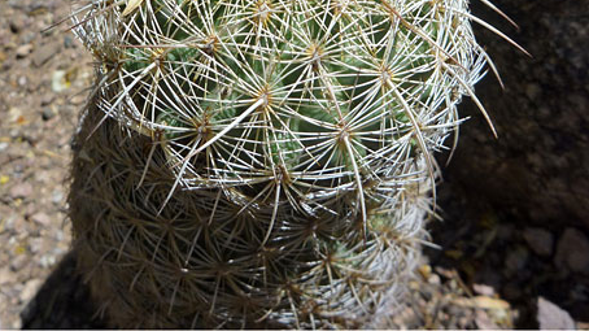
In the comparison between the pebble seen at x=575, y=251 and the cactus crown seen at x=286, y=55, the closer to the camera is the cactus crown.
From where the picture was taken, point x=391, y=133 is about 219 millimeters away.
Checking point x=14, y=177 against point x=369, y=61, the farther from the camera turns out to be point x=14, y=177.
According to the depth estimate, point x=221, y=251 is 235 millimeters from the camera.
